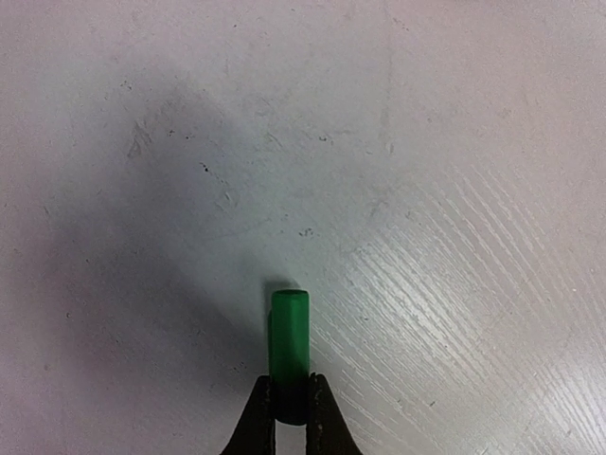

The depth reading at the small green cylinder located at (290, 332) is 87 mm.
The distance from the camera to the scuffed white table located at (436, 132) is 103 mm.
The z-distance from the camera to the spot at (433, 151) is 102 mm.
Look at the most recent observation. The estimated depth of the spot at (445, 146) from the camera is 102 mm.
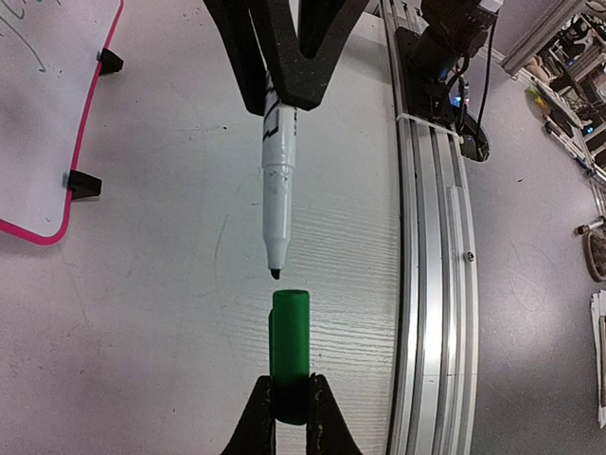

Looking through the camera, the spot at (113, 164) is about 264 mm away.
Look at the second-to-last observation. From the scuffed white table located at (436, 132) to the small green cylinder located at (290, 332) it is 81 mm.
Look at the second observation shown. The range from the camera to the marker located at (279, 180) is 90 mm.
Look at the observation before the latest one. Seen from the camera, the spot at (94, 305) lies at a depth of 103 mm.
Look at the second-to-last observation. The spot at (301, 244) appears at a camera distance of 102 mm.
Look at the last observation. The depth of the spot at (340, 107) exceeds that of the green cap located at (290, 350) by 274 mm.
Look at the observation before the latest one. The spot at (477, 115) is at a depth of 103 mm.
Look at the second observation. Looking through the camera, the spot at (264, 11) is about 79 mm away.
